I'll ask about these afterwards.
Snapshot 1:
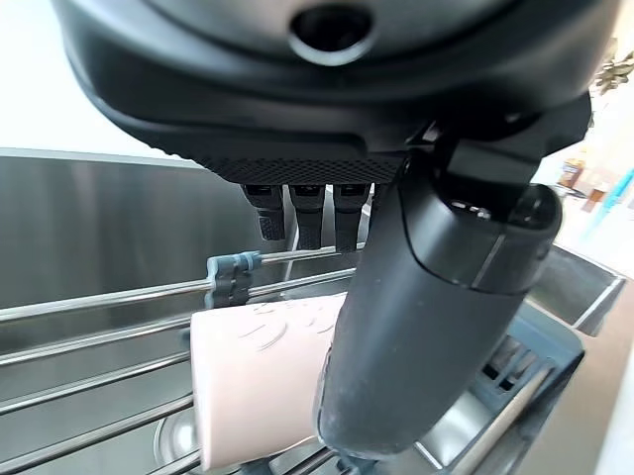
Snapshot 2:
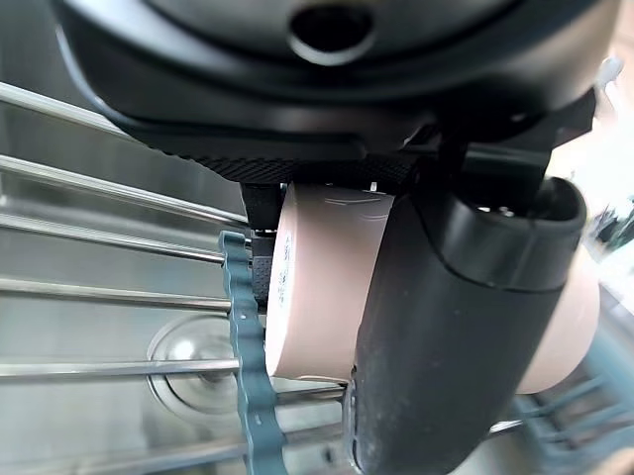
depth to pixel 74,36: 4.2cm
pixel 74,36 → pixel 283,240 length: 7.1cm
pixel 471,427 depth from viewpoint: 6.4cm
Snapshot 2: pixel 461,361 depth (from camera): 5.6cm
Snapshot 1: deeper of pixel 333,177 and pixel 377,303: pixel 333,177
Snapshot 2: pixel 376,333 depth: 6.7cm
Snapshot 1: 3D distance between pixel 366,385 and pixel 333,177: 5.3cm
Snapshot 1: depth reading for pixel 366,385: 6.5cm
